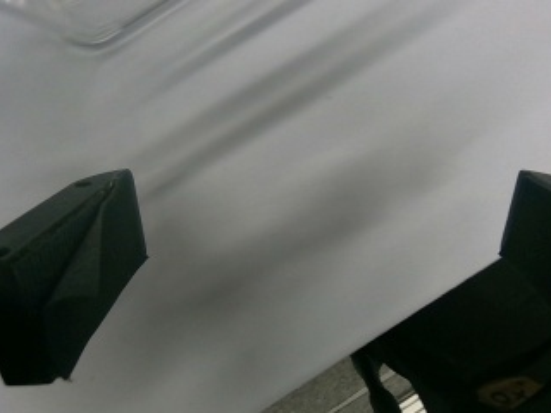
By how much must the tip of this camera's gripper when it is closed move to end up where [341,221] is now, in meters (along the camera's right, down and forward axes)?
(0.008, 0.009, 0.012)

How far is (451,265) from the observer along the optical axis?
12.9 centimetres

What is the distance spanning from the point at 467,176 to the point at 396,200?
0.026 metres

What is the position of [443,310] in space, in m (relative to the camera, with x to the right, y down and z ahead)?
(0.101, 0.063, 0.216)

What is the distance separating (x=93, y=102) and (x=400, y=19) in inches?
3.42

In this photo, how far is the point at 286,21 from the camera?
0.101m

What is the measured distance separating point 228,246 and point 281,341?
3.9 centimetres

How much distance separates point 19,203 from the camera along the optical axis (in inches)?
4.12

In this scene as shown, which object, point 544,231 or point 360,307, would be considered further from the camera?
point 360,307

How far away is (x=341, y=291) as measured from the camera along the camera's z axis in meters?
0.125

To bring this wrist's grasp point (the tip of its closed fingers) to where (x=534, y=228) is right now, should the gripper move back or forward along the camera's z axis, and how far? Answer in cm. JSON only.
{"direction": "back", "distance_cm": 2.8}

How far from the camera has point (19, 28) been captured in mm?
94

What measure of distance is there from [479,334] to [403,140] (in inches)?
6.43

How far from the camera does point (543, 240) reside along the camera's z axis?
77mm

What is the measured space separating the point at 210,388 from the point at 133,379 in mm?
25

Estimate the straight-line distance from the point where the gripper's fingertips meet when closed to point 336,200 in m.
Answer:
0.011

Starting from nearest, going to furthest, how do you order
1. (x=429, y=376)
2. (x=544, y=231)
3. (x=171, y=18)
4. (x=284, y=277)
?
(x=544, y=231) → (x=171, y=18) → (x=284, y=277) → (x=429, y=376)

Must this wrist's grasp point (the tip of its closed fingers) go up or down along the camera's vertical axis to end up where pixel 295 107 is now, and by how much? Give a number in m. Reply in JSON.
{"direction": "up", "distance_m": 0.024}

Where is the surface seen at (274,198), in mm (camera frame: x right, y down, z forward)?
(0, -2, 113)

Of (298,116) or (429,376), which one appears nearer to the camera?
(298,116)

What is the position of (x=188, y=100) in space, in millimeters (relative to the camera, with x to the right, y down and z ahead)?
(-23, -29, 103)

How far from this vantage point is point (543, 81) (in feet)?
0.378

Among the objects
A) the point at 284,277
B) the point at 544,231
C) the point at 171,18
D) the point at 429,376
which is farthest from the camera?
the point at 429,376

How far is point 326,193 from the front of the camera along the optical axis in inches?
4.53

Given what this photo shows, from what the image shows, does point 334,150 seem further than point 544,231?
Yes

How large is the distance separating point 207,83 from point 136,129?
0.074 ft

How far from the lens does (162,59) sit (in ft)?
0.327
